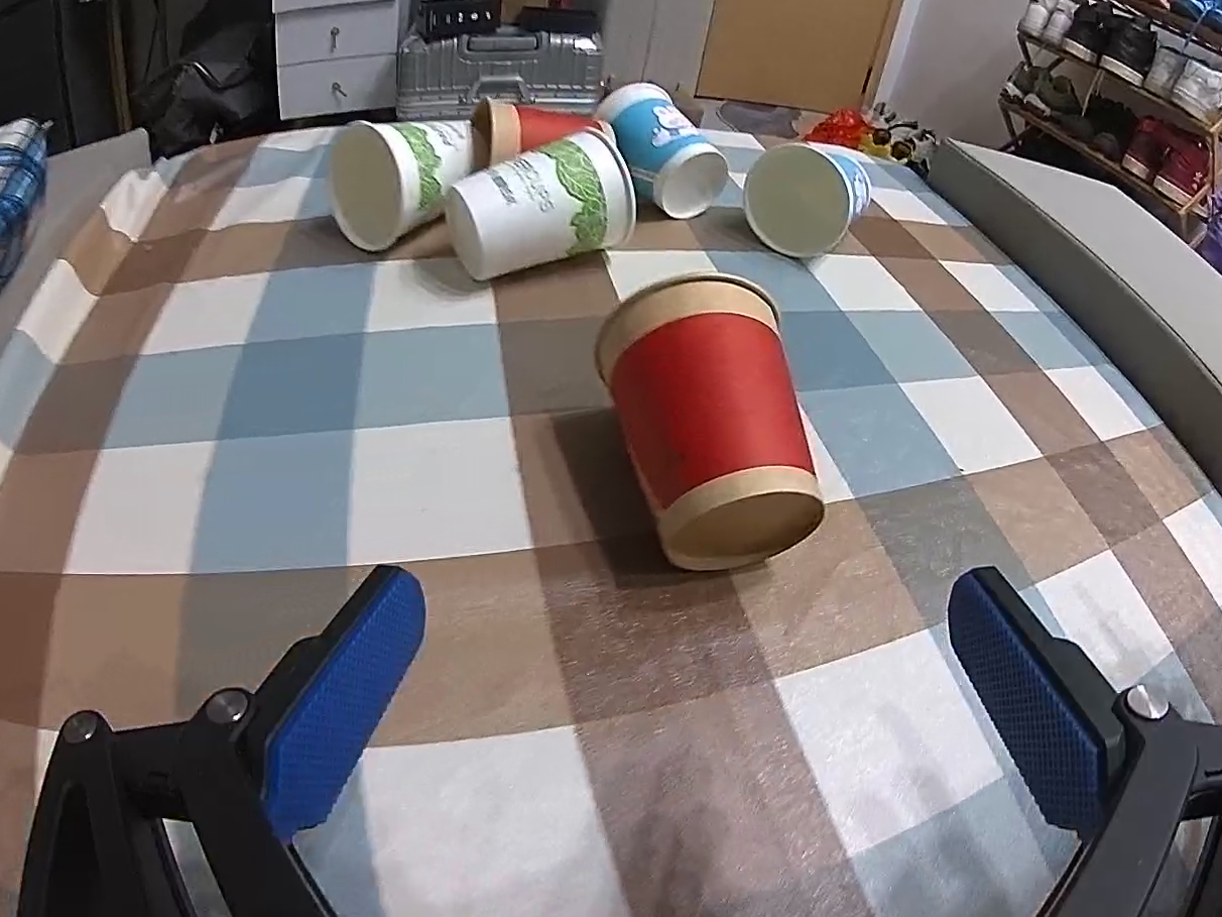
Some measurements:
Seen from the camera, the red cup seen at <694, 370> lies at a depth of 0.20 metres.
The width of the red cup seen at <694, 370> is 0.06 metres.
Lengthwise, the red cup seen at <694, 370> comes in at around 0.10 metres.
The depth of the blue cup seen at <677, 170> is 0.36 metres.
